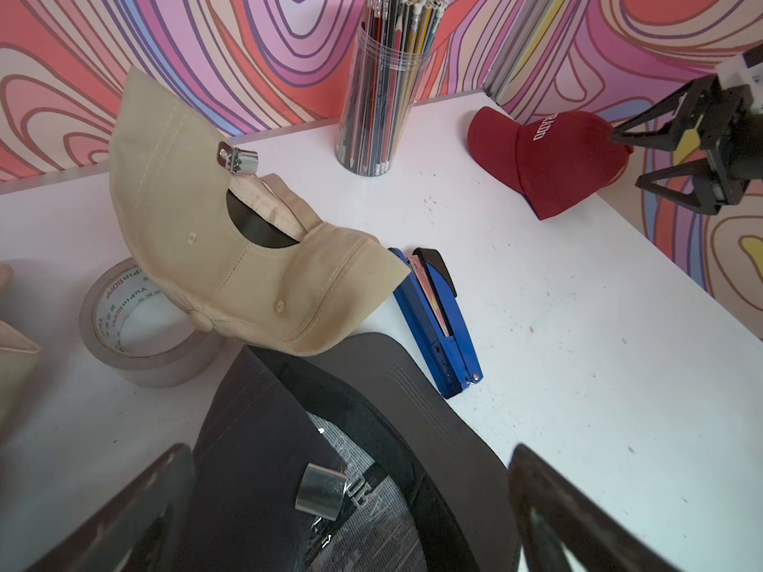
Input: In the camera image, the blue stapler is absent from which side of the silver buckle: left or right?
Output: left
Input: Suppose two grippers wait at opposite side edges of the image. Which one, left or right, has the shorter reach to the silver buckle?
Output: left
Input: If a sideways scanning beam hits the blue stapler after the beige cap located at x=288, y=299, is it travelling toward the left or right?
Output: right
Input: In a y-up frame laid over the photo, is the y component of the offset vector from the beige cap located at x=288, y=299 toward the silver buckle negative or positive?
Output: positive
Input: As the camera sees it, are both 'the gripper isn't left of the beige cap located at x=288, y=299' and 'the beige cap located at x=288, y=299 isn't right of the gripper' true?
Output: yes
